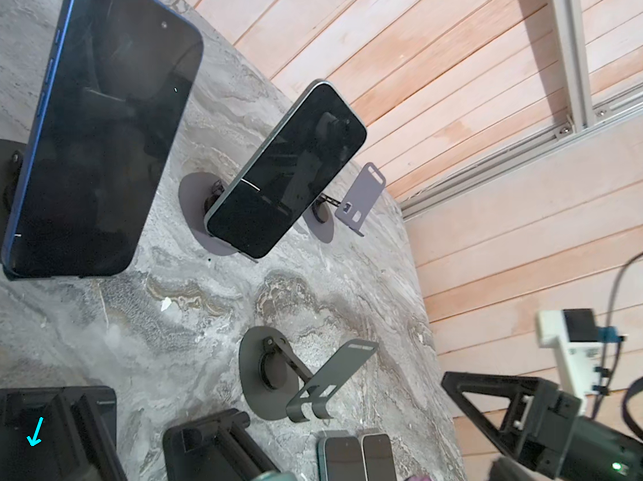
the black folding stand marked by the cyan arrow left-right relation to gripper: left
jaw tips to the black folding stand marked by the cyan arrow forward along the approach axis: 7.4 cm
